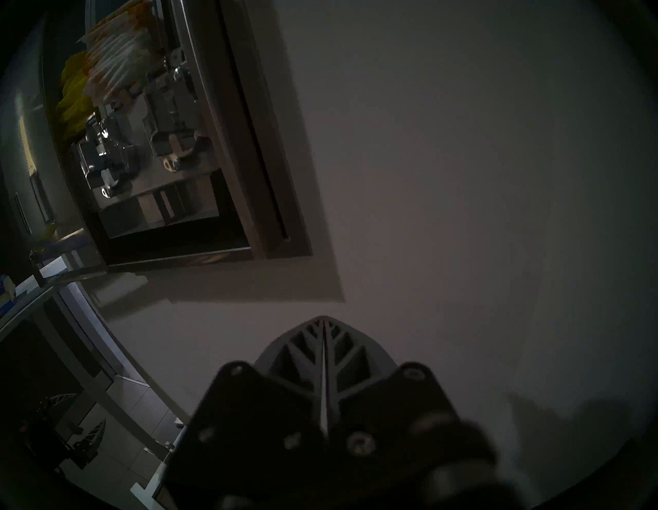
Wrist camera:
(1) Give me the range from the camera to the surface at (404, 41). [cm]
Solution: 17.5cm
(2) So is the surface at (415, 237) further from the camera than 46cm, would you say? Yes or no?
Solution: No
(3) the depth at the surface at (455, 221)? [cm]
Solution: 23.0cm
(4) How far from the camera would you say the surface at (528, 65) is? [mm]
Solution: 154mm
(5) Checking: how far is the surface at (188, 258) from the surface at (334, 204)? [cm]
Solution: 17.4cm
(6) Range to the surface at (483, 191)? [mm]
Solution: 211mm
